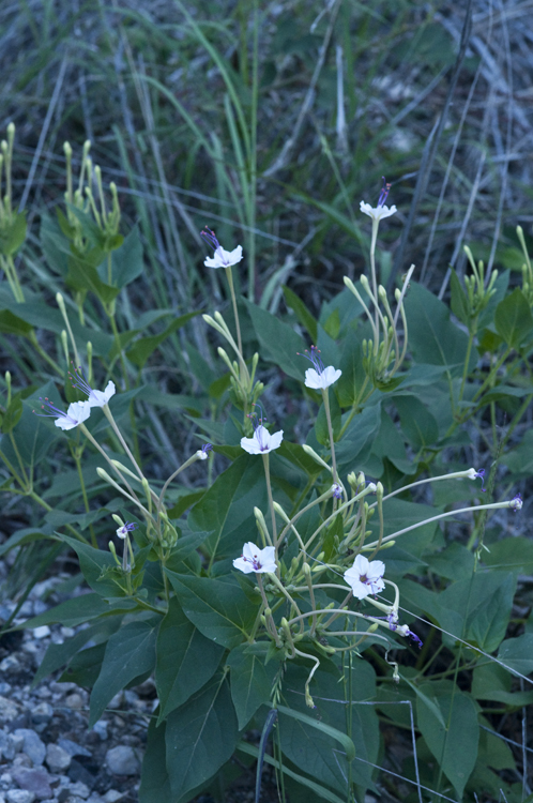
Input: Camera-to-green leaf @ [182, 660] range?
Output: About 86.0 cm.
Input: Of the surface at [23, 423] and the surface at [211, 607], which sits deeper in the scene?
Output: The surface at [23, 423].
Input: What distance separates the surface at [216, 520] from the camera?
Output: About 91.4 cm.
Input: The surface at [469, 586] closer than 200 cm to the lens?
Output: Yes.
